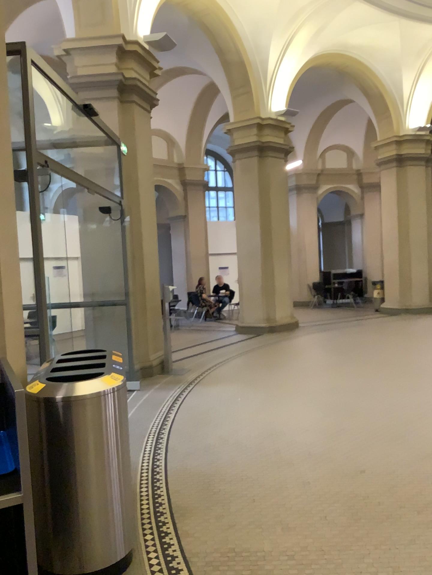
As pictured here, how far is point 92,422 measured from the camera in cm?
237

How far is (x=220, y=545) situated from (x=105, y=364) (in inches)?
50.0

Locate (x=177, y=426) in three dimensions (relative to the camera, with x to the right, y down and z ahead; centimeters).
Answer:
(-38, 136, 463)

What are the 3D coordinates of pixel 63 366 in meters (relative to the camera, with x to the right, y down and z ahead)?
(-0.93, 0.49, 2.91)

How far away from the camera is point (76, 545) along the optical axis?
7.65ft

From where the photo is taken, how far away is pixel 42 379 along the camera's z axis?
8.69 ft

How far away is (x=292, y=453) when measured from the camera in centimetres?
388

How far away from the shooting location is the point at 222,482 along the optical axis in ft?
11.2

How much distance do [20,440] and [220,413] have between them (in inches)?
136

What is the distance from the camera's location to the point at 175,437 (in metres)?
4.35

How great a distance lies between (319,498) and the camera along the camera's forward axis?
123 inches

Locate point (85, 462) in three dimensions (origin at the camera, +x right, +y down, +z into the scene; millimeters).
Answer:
(-638, 860, 2342)

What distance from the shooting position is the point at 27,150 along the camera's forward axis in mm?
3057

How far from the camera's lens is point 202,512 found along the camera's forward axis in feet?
9.94

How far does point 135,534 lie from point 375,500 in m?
1.54

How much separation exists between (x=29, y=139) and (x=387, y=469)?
3.36 metres
